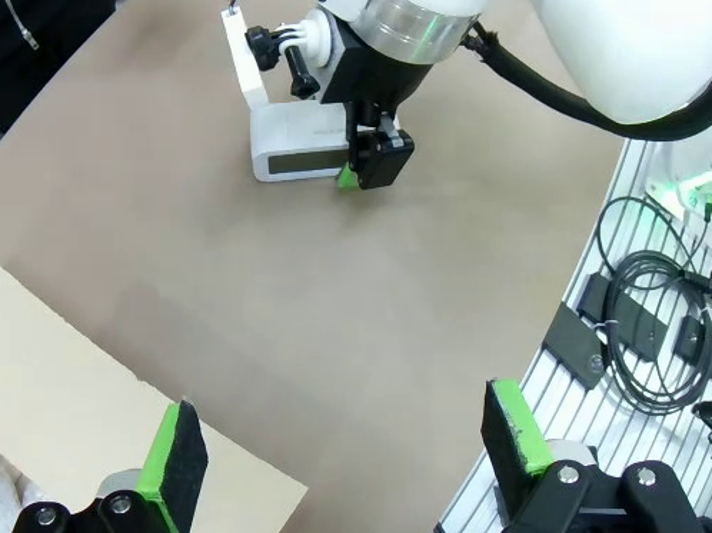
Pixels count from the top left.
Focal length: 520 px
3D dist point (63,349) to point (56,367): 1.5 cm
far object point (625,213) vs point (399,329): Point (625,213)
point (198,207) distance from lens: 47.8 cm
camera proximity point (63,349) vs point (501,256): Point (63,349)
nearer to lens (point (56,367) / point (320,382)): Point (56,367)
